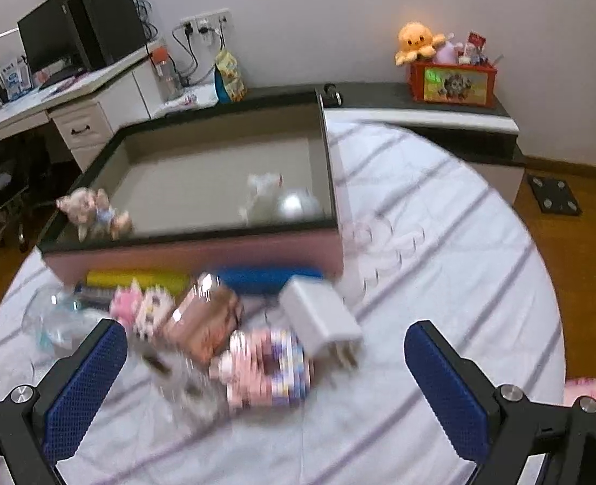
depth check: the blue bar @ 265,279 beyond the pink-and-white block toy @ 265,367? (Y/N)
Y

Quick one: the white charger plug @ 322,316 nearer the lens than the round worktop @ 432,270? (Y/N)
Y

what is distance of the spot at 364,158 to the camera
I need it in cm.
36.2 cm

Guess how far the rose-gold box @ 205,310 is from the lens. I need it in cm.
21.0 cm

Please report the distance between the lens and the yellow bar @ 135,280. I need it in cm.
24.0 cm

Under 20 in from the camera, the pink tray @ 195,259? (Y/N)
Y

